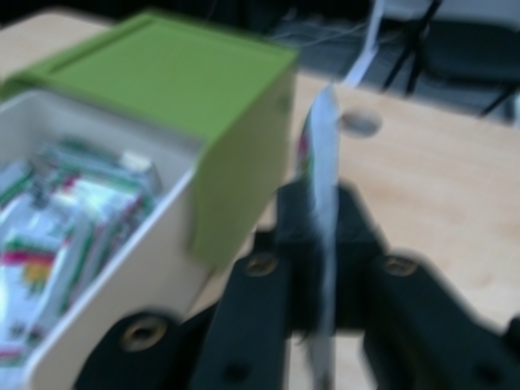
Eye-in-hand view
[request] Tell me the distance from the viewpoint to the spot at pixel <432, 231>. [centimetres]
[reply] About 30.5 cm.
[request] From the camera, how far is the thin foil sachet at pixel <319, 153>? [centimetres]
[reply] 8.8 cm from the camera.
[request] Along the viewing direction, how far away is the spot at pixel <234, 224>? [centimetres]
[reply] It's roughly 25.6 cm from the lens.
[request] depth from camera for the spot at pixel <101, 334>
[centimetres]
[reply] About 15.5 cm.
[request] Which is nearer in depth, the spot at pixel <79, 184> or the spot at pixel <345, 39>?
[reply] It's the spot at pixel <79, 184>.
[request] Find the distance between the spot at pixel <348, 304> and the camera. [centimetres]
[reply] I'd estimate 8.0 cm.
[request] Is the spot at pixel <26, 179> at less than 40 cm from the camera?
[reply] yes
